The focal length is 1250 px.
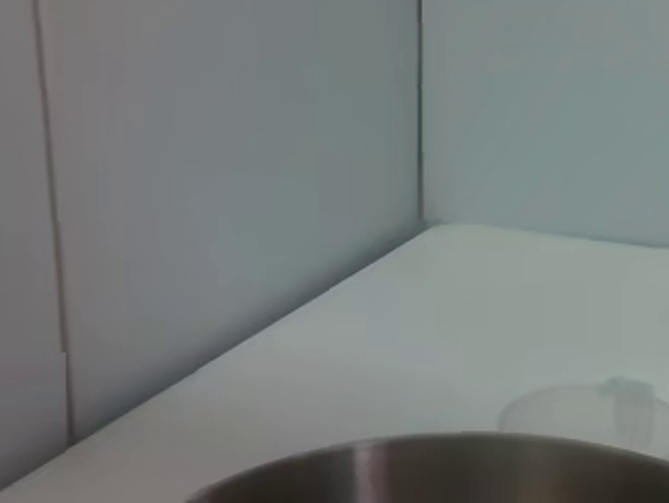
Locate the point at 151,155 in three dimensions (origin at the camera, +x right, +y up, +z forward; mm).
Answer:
(-95, 50, 667)

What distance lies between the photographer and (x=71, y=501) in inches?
22.80

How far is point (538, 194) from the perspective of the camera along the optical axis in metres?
0.927

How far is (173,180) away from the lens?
2.249 feet

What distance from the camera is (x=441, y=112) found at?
942mm

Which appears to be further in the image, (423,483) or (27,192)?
(27,192)

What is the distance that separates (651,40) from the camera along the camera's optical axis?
2.791ft

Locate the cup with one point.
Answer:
(595, 419)

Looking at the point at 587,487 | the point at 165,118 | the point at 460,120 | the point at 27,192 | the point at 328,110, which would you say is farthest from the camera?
the point at 460,120

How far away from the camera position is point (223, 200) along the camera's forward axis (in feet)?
2.391

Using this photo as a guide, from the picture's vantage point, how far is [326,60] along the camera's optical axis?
0.812 m

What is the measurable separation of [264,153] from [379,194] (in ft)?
0.529

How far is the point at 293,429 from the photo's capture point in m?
0.635

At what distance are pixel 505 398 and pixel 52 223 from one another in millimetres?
245

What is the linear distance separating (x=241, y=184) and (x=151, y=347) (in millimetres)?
114

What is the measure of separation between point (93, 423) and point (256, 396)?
0.083 m

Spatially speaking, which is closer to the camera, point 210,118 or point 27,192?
point 27,192

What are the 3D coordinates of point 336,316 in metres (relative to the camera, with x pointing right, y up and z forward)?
(0.001, -0.040, 0.784)
